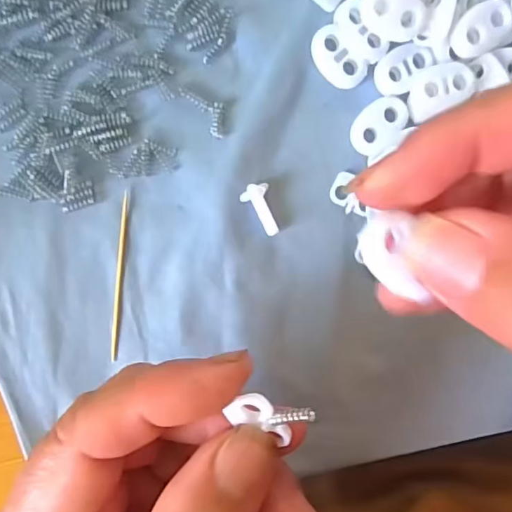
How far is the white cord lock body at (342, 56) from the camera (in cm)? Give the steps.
Endpoints: (315, 33), (358, 84)
Physical span: about 2.3 cm
Span in the image = sqrt((358 - 315)^2 + (84 - 33)^2) = 67 px
Focal length: about 530 px
Depth = focal length * physical span / span in the image = 530 * 2.3 / 67 = 18.2 cm
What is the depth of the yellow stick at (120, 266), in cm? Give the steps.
Endpoints: (125, 192), (113, 362)
Physical span: about 6.1 cm
Span in the image = sqrt((125 - 113)^2 + (362 - 192)^2) = 170 px
Depth = focal length * physical span / span in the image = 530 * 6.1 / 170 = 19.0 cm
